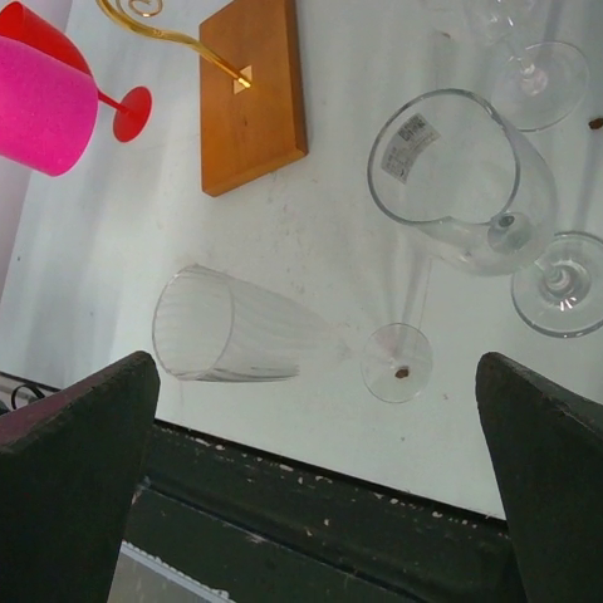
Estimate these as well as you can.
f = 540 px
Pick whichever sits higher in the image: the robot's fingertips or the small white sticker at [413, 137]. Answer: The small white sticker at [413, 137]
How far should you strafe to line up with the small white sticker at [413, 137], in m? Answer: Right 0.036 m
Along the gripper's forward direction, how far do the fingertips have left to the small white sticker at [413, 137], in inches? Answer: ~3.6 in
